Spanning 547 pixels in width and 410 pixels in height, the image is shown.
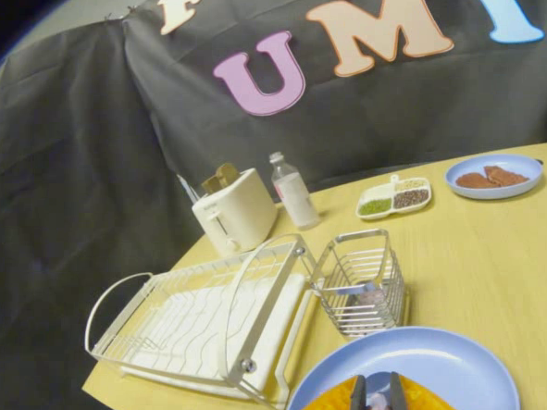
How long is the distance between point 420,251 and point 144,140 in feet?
3.676

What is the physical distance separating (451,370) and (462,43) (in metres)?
0.871

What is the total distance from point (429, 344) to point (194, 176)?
1.115 meters

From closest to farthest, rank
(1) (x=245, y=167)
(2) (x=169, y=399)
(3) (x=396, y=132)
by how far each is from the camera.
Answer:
(2) (x=169, y=399) → (3) (x=396, y=132) → (1) (x=245, y=167)

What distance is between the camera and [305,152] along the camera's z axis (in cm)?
97.2

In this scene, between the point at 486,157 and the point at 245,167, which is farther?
the point at 245,167

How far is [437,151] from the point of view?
2.531 feet

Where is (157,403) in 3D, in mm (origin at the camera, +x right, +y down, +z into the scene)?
(-240, 351, 387)

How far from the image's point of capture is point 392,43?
699 millimetres

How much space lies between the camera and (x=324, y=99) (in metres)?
0.868

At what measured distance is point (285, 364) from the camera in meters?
0.297

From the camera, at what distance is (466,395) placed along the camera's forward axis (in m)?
0.167

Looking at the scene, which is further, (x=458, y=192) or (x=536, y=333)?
(x=458, y=192)

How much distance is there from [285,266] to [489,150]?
27.50 inches

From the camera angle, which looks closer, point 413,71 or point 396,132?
point 413,71

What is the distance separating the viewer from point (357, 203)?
0.664 meters

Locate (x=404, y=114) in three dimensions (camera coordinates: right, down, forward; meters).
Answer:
(0.343, -0.311, 0.775)

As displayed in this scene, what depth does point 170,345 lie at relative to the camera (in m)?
0.493

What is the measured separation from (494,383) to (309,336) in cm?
24.2

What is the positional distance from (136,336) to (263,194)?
0.513 metres

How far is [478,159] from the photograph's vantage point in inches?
21.30

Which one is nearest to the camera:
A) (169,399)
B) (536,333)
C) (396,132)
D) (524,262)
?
(536,333)

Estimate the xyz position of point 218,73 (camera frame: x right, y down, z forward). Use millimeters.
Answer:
(-233, -528, 968)
